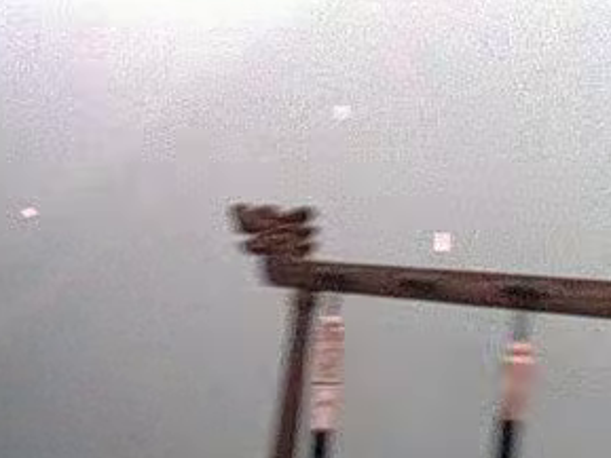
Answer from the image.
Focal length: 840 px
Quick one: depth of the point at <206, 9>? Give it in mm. About 652 mm
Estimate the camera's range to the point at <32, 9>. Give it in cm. About 78.8 cm
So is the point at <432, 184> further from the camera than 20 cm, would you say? Yep
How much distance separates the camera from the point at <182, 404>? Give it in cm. About 64.6 cm
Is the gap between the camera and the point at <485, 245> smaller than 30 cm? Nope
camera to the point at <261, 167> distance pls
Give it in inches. About 24.1 in
